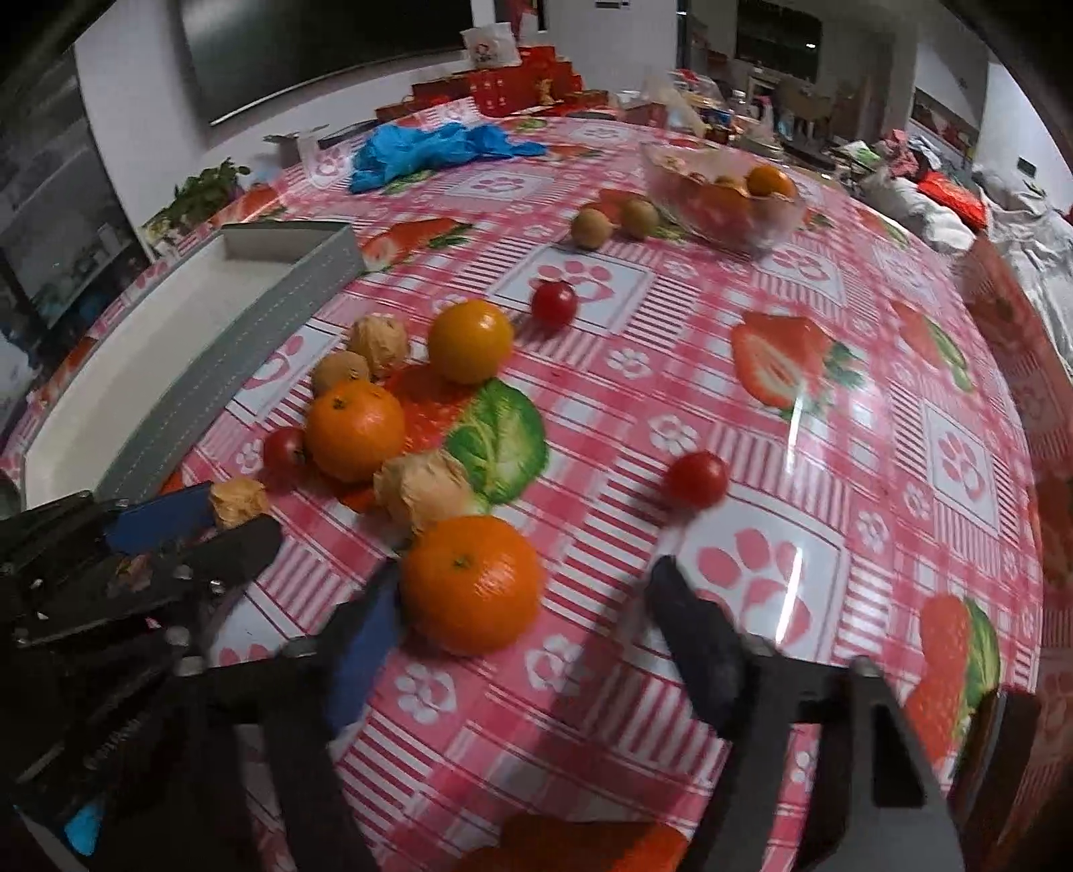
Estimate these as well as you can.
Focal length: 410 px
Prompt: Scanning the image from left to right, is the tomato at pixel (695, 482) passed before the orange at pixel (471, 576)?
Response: No.

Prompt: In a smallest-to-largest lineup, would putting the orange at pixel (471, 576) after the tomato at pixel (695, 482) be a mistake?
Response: No.

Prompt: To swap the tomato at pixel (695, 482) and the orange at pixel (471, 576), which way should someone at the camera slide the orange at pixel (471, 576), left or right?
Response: Right.

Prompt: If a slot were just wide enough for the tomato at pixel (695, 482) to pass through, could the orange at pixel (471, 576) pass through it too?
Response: No.

